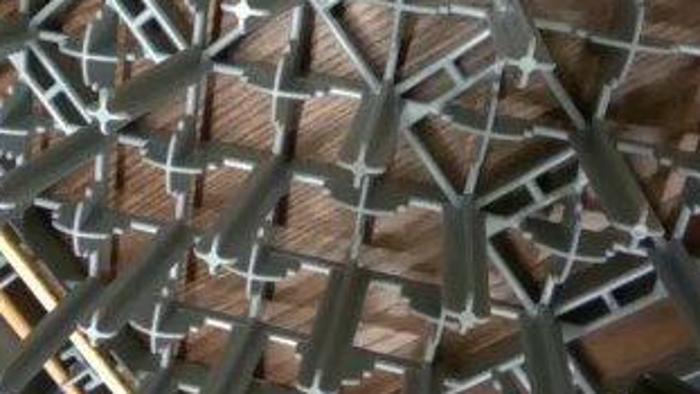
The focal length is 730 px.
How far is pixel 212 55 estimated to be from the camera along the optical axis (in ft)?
0.924

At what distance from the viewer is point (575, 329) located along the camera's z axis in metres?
0.306

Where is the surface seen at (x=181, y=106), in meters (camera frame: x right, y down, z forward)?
(-0.070, -0.037, 0.294)

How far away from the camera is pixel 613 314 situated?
30.0cm

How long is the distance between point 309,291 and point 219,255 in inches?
4.20

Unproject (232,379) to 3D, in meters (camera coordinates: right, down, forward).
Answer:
(-0.048, 0.073, 0.297)

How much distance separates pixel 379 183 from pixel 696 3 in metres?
0.128

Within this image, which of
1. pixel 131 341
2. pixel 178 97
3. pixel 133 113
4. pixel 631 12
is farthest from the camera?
pixel 131 341

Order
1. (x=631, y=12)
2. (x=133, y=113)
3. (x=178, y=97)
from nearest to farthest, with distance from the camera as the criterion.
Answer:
(x=133, y=113) < (x=631, y=12) < (x=178, y=97)

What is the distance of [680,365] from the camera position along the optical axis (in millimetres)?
306

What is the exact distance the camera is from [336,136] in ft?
0.958

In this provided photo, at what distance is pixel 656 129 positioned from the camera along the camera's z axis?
27.4cm

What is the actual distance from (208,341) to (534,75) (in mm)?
186

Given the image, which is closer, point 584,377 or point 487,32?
point 487,32

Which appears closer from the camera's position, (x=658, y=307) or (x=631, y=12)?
(x=631, y=12)

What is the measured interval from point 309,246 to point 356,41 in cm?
9.0

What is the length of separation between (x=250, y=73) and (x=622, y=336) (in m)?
0.182

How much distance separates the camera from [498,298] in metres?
0.311

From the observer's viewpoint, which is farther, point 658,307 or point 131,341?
point 131,341

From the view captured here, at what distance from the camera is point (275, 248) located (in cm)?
31.6

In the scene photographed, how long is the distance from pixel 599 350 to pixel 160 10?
22.3cm

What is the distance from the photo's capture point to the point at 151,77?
24.2 cm

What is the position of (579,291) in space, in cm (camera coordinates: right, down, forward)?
(8.9, 3.6, 30.0)
